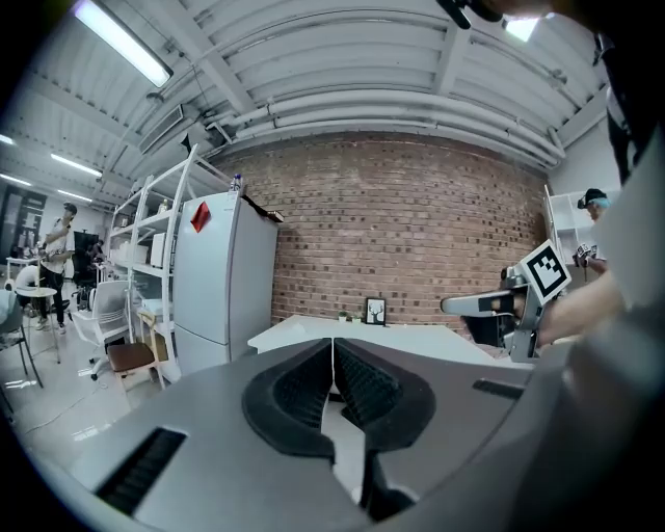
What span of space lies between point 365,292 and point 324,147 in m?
1.434

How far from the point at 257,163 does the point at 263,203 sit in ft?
1.789

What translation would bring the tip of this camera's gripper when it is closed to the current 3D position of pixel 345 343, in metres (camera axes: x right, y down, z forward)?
(0.002, -0.001, -0.012)

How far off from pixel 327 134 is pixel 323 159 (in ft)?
1.144

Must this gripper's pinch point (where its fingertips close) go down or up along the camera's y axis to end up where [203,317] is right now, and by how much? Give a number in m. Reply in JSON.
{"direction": "down", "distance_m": 0.251}

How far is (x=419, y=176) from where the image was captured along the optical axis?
1189 mm

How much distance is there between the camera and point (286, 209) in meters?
1.361

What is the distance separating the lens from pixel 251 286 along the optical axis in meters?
0.972

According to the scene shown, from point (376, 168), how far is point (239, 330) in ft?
5.373

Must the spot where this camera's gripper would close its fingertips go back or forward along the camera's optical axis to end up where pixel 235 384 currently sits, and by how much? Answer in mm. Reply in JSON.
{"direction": "back", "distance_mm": 60}

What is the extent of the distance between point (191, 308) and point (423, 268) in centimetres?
162.3

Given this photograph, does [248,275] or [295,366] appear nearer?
[295,366]

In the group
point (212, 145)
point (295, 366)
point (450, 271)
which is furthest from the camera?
point (212, 145)

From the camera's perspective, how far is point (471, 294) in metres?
1.049

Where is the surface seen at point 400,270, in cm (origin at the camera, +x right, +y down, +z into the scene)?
(54.1, 5.3, 116.6)

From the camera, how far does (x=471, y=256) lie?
1.072m

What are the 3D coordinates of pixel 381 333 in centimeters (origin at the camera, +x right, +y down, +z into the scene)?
(33.3, 45.3, 95.7)

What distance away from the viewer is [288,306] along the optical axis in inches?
50.76

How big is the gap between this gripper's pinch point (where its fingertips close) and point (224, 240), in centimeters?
85.8

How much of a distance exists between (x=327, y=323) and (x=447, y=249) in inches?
44.01

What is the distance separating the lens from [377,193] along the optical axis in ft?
4.061

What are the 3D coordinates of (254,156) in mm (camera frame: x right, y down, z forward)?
(-883, -1238, 1499)

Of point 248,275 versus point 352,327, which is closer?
point 248,275

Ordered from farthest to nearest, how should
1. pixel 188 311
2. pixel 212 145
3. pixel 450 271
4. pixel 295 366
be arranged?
pixel 212 145, pixel 450 271, pixel 188 311, pixel 295 366

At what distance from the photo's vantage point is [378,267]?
1.195 metres

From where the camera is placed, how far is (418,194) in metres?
1.181

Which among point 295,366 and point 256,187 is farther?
point 256,187
